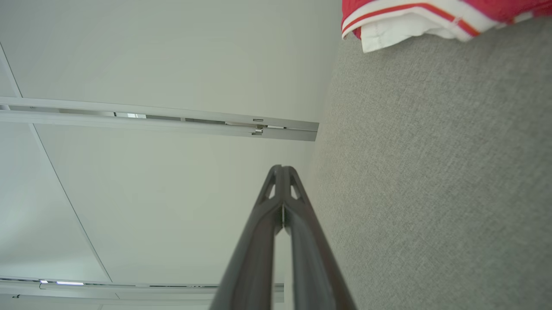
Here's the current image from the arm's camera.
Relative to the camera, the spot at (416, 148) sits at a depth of 17 cm.
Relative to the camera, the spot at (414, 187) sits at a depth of 17 cm.
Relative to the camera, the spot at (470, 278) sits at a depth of 13 cm.
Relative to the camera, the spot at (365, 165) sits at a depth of 25 cm.
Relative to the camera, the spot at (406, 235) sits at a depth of 18 cm.
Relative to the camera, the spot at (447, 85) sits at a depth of 15 cm.
